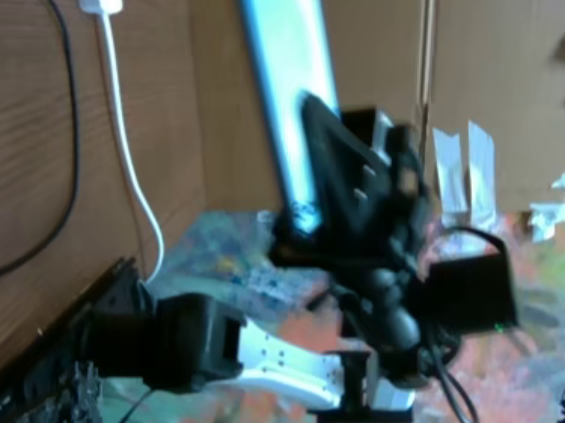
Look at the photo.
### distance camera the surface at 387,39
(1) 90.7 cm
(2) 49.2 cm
1

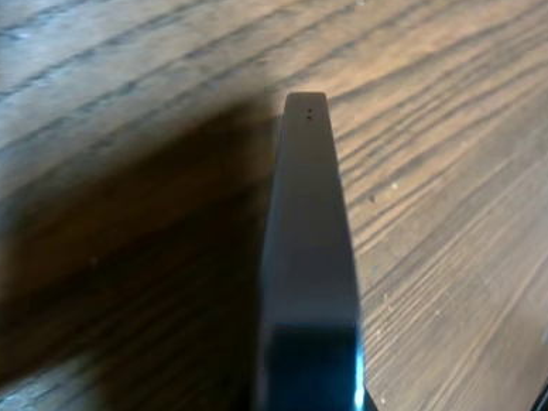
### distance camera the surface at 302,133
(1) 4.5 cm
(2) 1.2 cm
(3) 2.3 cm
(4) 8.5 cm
4

